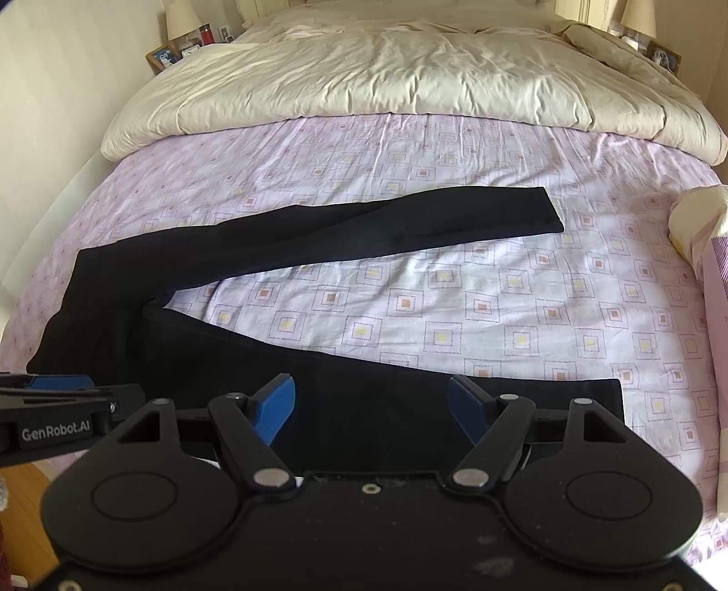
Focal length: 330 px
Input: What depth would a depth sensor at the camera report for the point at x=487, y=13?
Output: approximately 102.2 centimeters
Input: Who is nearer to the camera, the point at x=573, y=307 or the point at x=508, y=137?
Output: the point at x=573, y=307
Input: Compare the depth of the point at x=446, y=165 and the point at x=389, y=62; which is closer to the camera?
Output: the point at x=446, y=165
